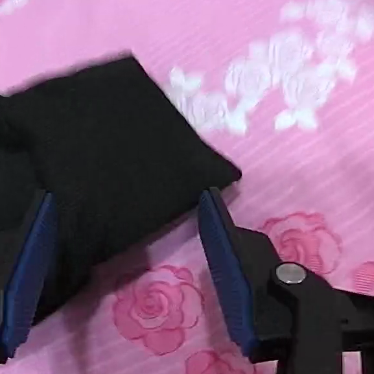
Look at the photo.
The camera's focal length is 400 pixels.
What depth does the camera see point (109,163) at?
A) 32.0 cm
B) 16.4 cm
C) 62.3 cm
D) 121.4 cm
B
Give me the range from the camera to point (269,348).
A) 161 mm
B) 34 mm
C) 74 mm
C
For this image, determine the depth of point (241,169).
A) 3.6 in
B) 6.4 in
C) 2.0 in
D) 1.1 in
B
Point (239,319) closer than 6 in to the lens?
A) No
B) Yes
B
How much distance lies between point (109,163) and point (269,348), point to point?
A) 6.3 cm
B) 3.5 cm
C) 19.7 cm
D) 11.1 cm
D
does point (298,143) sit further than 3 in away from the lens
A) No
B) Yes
B
